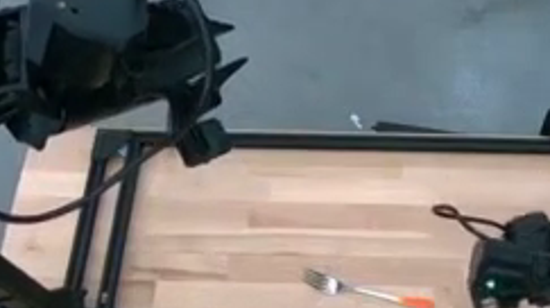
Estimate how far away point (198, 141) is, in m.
0.623
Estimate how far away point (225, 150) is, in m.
0.626
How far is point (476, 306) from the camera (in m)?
0.923
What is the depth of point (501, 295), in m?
0.921
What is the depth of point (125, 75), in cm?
57.1
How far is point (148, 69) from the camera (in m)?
0.576
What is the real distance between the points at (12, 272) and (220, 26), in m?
0.379
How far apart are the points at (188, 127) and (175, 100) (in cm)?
2.9
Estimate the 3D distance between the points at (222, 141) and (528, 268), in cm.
37.3
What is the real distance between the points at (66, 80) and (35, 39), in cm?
3.3
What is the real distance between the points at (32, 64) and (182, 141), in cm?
15.2
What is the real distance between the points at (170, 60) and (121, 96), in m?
0.050
